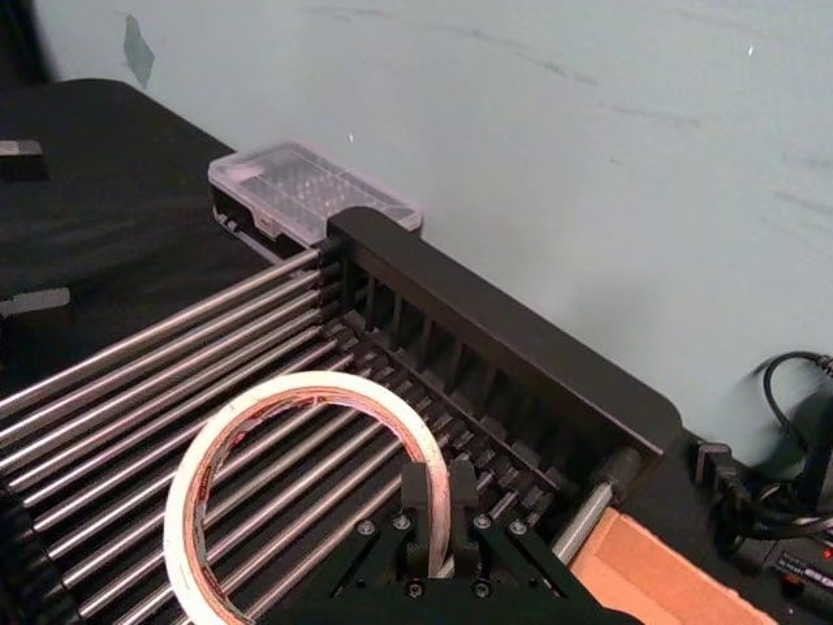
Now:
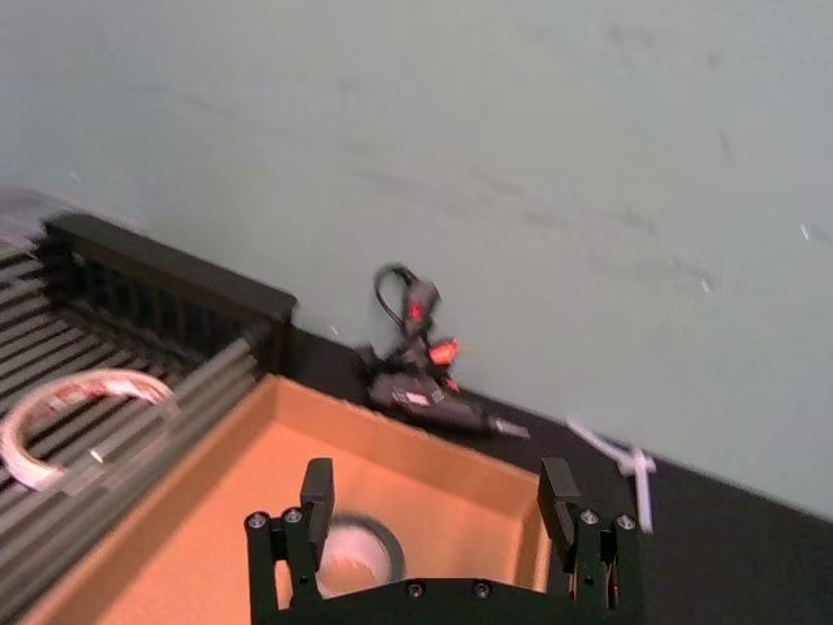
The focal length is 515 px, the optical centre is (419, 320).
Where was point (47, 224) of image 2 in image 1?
[328, 222]
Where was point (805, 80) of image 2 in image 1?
out of view
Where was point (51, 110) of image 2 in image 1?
[336, 54]
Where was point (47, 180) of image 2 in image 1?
[319, 137]
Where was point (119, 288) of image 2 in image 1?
[405, 318]
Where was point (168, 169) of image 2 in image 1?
[470, 146]
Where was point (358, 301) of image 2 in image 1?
[718, 375]
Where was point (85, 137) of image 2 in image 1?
[370, 91]
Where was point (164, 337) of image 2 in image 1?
[453, 392]
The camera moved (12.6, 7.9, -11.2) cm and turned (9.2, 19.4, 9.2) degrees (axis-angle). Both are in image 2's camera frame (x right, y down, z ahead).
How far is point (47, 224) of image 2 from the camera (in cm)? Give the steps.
Match in image 1: (328, 222)
Lens distortion: small
Without the rotation = (328, 222) rotated by (-9.2, -19.4, -9.2) degrees = (122, 332)
Disparity in y = 332 - 224 = 108 px
Pixels from centre = 332 - 320 = 12 px
Depth = (focal length * move down - pixels from centre * move ahead) / disparity = (515 * 7.9 - 12 * (-11.2)) / 108 = (4068.5 - (-134.4)) / 108 = 4202.9 / 108 = 38.9 cm
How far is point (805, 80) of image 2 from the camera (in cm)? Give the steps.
Match in image 1: out of view, so can't triangulate
Depth by eye: about 27.4 cm
